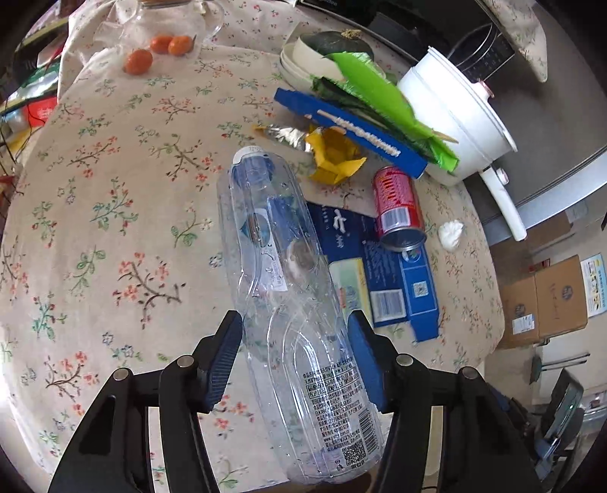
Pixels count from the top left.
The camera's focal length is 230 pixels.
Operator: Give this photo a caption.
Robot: A gripper reaches for a clear plastic bottle on a floral tablecloth, near a can, packaging and a white pot.
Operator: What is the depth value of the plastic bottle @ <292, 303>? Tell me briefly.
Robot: Measured from the camera, the plastic bottle @ <292, 303> is 11.3 cm away.
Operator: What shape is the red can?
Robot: a cylinder
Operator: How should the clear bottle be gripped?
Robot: Grip it gently around its sides, since the thin plastic could be crushed.
